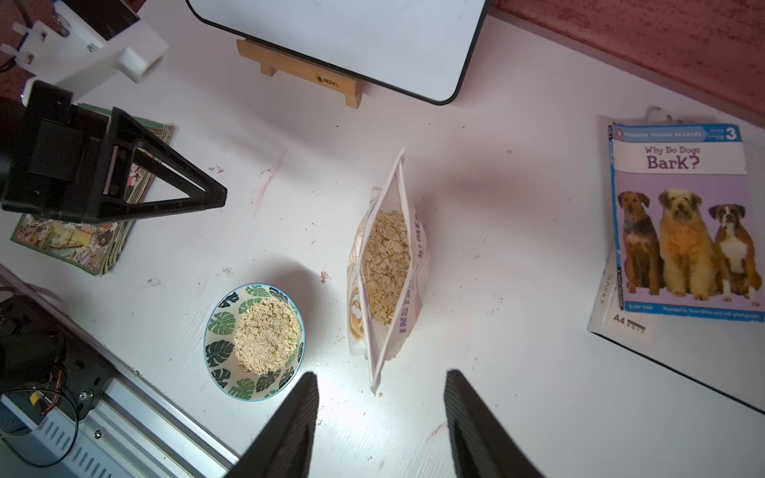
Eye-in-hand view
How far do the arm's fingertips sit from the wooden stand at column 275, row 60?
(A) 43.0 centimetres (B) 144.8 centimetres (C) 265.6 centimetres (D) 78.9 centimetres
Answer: A
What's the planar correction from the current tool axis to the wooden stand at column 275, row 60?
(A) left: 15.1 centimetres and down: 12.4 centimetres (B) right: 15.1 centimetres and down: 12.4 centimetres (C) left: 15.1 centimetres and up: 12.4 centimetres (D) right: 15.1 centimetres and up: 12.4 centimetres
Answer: C
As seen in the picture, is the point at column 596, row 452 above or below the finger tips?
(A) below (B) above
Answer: A
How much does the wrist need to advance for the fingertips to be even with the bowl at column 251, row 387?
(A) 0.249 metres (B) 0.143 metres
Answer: B
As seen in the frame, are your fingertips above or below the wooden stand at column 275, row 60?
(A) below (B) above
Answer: A
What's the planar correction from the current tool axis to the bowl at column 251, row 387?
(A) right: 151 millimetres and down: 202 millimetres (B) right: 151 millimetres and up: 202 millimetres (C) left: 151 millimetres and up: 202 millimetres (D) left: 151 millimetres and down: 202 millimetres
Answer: D
